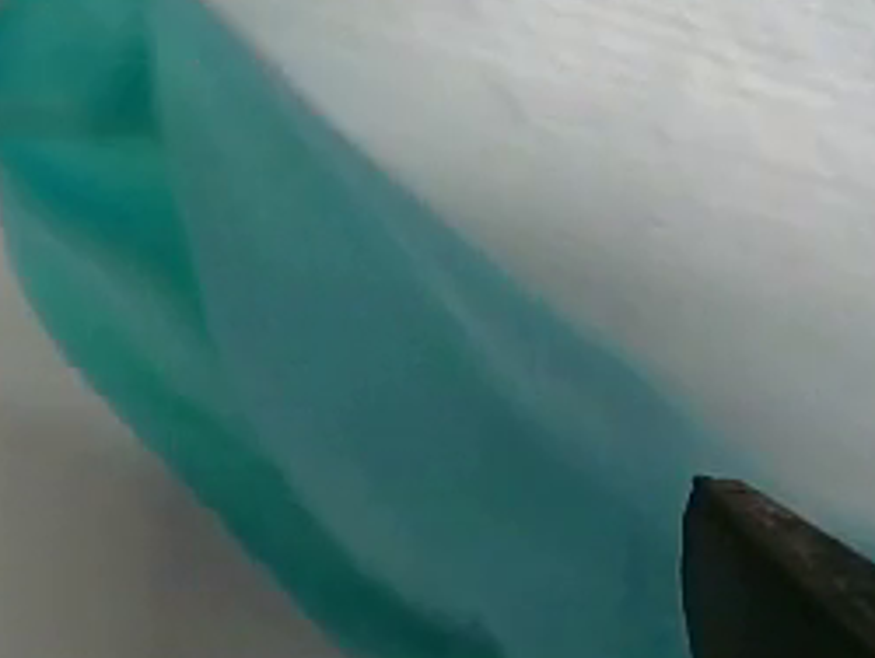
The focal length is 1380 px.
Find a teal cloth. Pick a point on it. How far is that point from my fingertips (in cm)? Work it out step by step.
Where the fingertips would meet: pixel (291, 507), depth ≈ 14.9 cm
Teal cloth: pixel (449, 470), depth ≈ 21.9 cm
Ahead = object depth − fingertip depth = 21.9 − 14.9 = 7.0 cm
Right of the fingertips ≈ 2.3 cm
Down from the fingertips ≈ 0.2 cm
Straight-line distance = √(ahead² + right² + down²) = √(7.0² + 2.3² + 0.2²) = 7.4 cm
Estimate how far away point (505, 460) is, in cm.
21.8
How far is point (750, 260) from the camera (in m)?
0.21
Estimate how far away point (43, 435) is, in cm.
23.7
